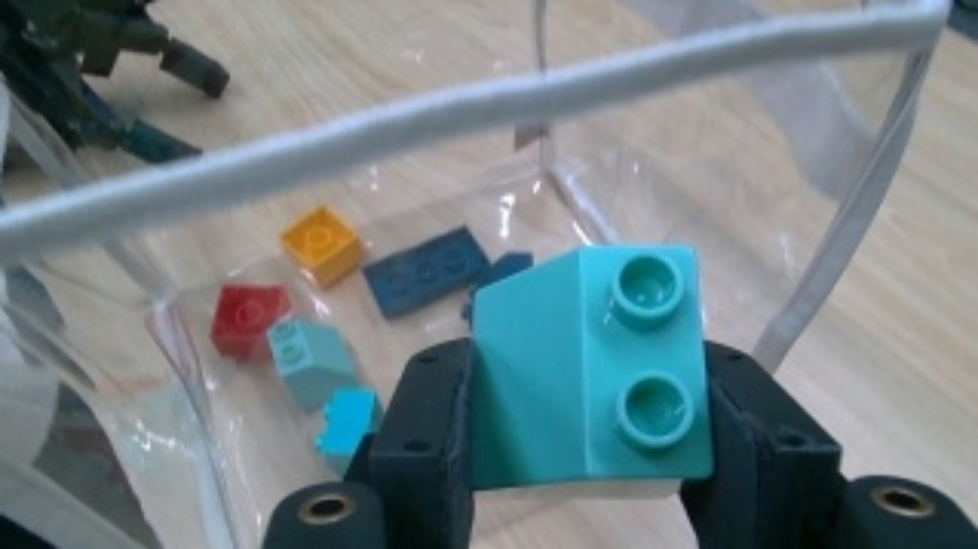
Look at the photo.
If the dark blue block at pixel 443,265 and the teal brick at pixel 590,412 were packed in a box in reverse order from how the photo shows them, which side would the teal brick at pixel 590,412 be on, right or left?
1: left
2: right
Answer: 1
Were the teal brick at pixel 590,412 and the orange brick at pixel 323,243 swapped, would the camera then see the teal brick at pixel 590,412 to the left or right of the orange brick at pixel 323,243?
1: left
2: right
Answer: 1
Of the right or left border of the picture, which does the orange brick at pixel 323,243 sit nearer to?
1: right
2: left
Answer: 2
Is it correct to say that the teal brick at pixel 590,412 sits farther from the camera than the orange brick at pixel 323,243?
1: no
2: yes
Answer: 1
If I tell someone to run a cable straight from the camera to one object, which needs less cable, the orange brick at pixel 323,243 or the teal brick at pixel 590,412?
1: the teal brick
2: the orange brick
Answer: 1
